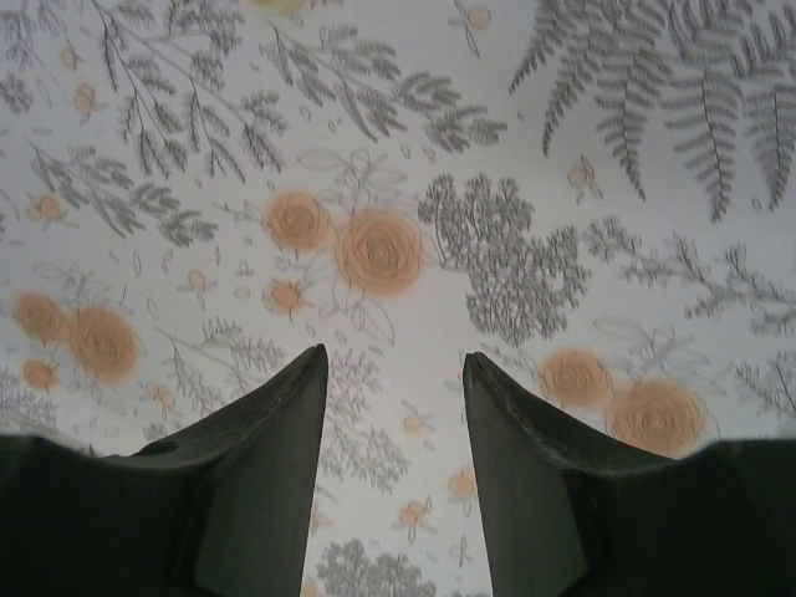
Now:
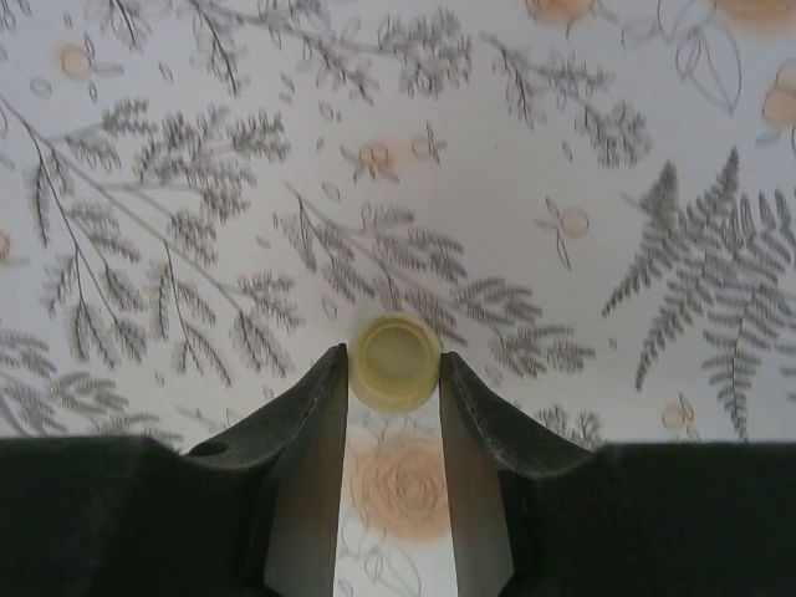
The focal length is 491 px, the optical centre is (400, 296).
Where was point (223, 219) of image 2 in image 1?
[226, 53]
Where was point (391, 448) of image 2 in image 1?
[360, 220]
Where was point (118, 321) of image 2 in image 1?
[167, 142]
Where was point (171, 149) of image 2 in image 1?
[185, 5]
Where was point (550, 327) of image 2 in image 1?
[468, 108]
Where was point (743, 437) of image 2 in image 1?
[638, 189]
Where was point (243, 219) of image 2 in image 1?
[239, 51]
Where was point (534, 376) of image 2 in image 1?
[460, 151]
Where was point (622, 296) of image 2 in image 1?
[523, 74]
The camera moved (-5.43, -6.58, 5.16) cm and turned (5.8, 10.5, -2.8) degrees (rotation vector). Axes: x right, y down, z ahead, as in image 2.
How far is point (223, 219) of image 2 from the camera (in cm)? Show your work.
In image 1: (226, 53)
Lens distortion: small
Corrected for the turn = (226, 53) rotated by (-5.8, -10.5, 2.8) degrees = (139, 85)
Parallax in y = 85 - 219 = -134 px
Pixels from centre = 85 - 296 = -211 px
Depth = (focal length * move down - pixels from centre * move ahead) / parallax = (491 * (-6.58) - (-211) * 5.16) / (-134) = (-3230.78 - (-1088.76)) / (-134) = -2142.02 / (-134) = 16.0 cm
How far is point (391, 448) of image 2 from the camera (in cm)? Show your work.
In image 1: (360, 220)
Lens distortion: small
Corrected for the turn = (360, 220) rotated by (-5.8, -10.5, 2.8) degrees = (271, 265)
Parallax in y = 265 - 448 = -183 px
Pixels from centre = 265 - 296 = -31 px
Depth = (focal length * move down - pixels from centre * move ahead) / parallax = (491 * (-6.58) - (-31) * 5.16) / (-183) = (-3230.78 - (-159.96)) / (-183) = -3070.82 / (-183) = 16.8 cm
